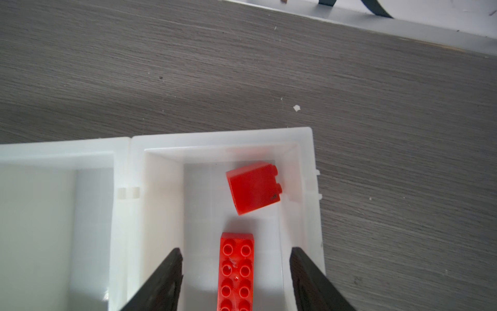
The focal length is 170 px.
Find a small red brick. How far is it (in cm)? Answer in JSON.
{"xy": [252, 187], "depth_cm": 15.3}
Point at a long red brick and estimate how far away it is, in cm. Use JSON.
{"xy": [236, 271], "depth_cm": 15.4}
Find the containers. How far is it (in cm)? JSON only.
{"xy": [215, 137], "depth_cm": 11.4}
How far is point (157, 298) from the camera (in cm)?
6.0
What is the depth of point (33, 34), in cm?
22.3
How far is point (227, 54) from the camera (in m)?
0.21
